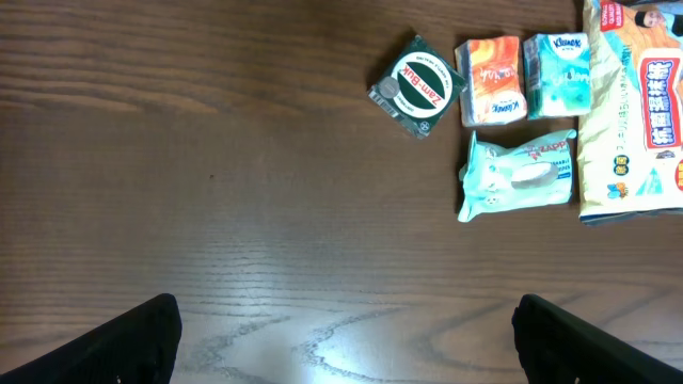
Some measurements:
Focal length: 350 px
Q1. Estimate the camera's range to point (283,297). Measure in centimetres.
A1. Around 31.3 centimetres.

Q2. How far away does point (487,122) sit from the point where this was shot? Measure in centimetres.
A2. Maybe 30.5 centimetres.

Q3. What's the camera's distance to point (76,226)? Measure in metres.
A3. 0.283 metres or so.

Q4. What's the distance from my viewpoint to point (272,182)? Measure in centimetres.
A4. Depth: 30.6 centimetres.

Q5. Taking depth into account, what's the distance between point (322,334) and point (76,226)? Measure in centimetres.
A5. Close to 22.9 centimetres.

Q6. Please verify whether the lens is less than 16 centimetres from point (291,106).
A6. No.

